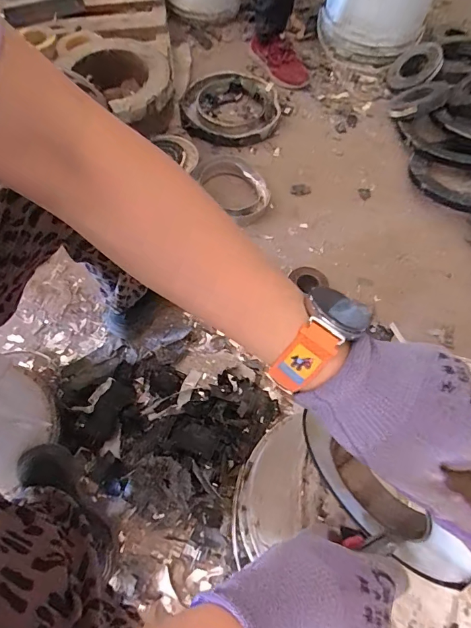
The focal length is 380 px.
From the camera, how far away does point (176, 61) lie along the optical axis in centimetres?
111.9

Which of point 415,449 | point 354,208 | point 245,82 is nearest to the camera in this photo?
point 415,449

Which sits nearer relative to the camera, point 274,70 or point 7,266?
point 7,266

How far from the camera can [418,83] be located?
1.120 metres

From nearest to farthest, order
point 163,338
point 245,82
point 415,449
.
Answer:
1. point 415,449
2. point 163,338
3. point 245,82

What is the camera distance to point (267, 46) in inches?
44.96

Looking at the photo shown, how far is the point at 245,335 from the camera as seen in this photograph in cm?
24.6

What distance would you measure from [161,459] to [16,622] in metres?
0.412

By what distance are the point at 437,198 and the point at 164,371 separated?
79.3 centimetres

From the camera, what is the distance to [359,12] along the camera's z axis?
1.161 meters

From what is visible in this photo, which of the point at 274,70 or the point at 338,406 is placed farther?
the point at 274,70

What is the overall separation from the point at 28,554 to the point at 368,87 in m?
1.381

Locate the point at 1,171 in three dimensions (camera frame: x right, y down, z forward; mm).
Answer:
(-137, -82, 216)

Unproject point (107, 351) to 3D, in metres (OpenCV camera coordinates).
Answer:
(-0.269, 0.081, 0.775)

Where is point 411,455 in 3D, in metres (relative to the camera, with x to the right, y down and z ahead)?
(0.094, 0.077, 0.205)

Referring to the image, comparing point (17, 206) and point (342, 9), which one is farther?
point (342, 9)

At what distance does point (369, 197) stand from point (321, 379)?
910mm

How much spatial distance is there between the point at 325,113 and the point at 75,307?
90.2 cm

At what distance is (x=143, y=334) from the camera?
800 mm

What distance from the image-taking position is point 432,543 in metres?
0.247

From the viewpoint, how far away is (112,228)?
23.4 cm

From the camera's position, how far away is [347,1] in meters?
1.156
